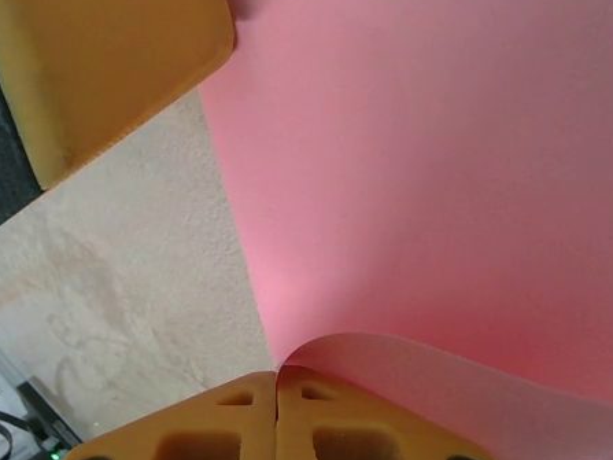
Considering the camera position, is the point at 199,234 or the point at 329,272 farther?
the point at 199,234

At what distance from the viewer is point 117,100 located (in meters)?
0.07

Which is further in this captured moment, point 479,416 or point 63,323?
point 63,323

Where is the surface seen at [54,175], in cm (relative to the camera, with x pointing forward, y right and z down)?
(6.4, -3.1, -0.7)

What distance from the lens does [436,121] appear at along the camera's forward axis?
0.07 meters

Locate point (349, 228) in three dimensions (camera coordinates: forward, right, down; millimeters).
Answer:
(95, 7, 0)

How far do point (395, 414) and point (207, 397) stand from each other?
27 millimetres

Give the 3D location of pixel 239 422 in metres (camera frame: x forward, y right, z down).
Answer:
(0.074, -0.009, 0.026)

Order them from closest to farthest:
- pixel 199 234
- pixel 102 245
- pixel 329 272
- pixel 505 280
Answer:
pixel 505 280, pixel 329 272, pixel 199 234, pixel 102 245

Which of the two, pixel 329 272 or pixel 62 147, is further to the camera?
pixel 329 272

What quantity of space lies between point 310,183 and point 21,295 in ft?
0.95

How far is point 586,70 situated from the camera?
0.06m

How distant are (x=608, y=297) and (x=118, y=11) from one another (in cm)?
7.2

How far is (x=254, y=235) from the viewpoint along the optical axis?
0.12 m

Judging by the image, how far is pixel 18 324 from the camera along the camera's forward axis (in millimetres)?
374

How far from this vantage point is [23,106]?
0.06 meters

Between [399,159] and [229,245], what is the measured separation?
0.186ft

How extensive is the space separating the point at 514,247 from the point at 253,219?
0.182ft

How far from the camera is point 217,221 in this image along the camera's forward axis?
4.91 inches

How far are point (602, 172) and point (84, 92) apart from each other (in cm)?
6.2

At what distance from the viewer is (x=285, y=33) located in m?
0.08

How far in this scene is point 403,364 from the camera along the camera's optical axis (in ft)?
0.31

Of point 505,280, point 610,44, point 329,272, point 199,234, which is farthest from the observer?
point 199,234
